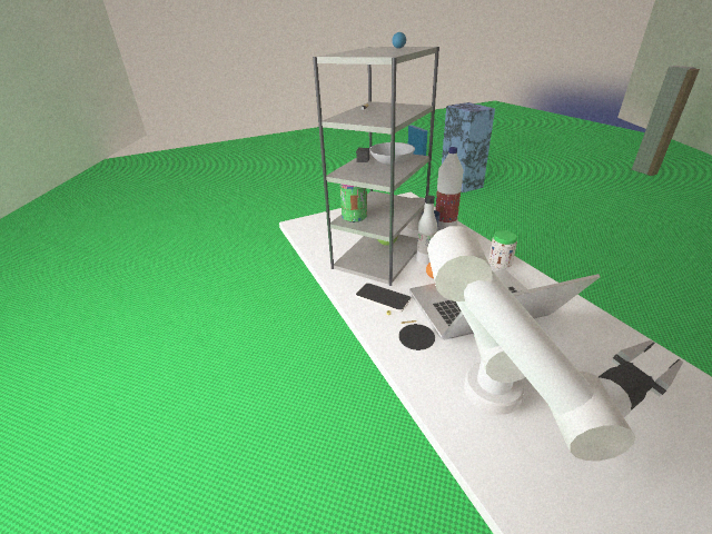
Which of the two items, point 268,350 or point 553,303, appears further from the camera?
point 268,350

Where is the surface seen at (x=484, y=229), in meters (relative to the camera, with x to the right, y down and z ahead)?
(0.920, -0.267, 2.763)

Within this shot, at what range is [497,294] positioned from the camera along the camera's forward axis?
636 millimetres

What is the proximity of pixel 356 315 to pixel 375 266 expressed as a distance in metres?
0.239

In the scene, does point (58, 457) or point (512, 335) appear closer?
point (512, 335)

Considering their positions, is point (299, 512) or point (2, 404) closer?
point (299, 512)

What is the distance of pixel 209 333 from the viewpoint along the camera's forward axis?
1.955 meters

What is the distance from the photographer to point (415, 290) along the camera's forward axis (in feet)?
3.838

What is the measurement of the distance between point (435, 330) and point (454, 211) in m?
0.592

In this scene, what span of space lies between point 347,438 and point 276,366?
19.35 inches

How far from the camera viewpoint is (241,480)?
132.6cm

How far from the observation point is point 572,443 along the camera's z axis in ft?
1.944

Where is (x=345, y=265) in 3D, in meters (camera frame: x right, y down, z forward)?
(-0.036, -0.006, 1.299)

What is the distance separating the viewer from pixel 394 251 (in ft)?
4.461

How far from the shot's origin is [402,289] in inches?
47.12

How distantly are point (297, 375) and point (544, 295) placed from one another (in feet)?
3.741

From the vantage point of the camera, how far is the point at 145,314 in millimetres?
2101
